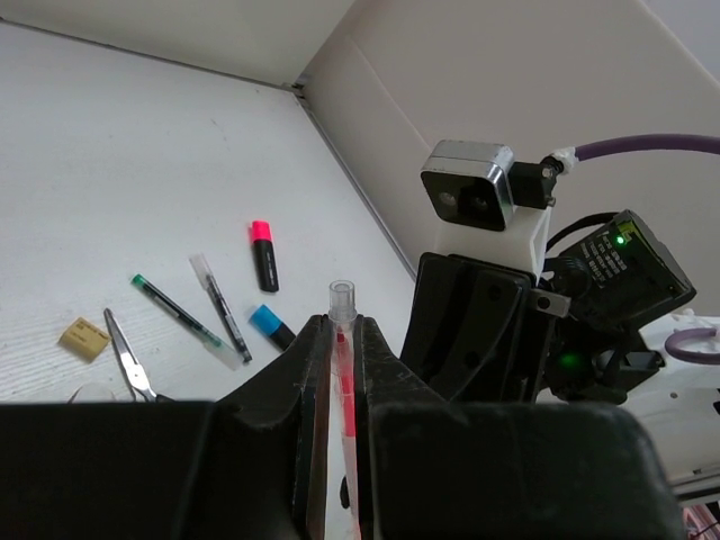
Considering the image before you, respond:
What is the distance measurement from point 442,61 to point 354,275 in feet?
1.404

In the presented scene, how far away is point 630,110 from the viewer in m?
0.658

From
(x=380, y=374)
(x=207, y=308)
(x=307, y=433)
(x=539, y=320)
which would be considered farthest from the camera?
(x=207, y=308)

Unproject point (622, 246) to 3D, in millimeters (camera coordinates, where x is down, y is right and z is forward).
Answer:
(-17, 146, 246)

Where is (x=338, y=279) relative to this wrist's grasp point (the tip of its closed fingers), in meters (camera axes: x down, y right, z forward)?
(-0.012, -0.033, 0.530)

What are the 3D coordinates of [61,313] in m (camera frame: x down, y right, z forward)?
(0.033, -0.268, 0.386)

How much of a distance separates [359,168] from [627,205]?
1.659 feet

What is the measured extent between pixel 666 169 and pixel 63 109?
2.664ft

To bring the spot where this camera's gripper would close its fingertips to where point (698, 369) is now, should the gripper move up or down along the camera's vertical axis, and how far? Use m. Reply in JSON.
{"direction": "down", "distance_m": 0.055}

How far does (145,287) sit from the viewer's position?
449 millimetres

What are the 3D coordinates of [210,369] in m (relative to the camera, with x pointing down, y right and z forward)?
(0.096, -0.158, 0.455)

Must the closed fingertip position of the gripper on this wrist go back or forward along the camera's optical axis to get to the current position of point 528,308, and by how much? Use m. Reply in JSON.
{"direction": "forward", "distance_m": 0.067}

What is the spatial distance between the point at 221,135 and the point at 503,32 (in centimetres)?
49.7

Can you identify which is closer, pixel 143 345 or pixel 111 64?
pixel 143 345

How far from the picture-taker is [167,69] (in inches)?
26.40

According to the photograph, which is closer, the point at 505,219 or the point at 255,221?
the point at 505,219

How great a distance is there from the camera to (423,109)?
83.5 cm

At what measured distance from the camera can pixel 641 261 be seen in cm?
24.3

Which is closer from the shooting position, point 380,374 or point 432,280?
point 380,374

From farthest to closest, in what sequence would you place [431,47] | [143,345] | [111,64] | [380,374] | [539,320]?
[431,47]
[111,64]
[143,345]
[539,320]
[380,374]

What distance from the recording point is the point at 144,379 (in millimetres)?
402

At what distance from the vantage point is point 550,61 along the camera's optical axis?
2.305ft

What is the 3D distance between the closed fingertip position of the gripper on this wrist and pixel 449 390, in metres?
0.077

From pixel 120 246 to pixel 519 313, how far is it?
1.365 ft

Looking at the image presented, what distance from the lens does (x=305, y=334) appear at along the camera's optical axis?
12.2cm

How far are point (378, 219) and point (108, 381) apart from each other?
0.585 m

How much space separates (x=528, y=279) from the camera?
8.24 inches
